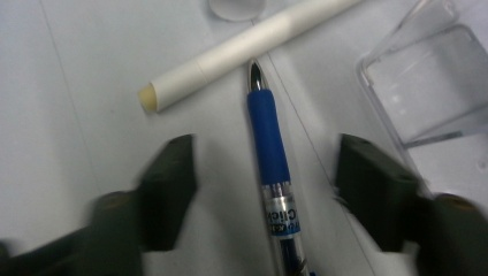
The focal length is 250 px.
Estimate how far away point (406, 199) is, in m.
0.06
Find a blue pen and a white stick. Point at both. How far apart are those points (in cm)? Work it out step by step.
Blue pen: pixel (271, 155), depth ≈ 9.9 cm
White stick: pixel (248, 44), depth ≈ 11.3 cm
Difference in the image plane ≈ 5.0 cm
Depth difference = 11.3 - 9.9 = 1.4 cm
Total distance = √(difference in the image plane² + depth difference²) = √(5.0² + 1.4²) = 5.2 cm
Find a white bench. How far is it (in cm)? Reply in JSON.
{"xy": [86, 69], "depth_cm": 11.7}
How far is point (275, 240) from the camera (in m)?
0.10
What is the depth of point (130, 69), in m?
0.12
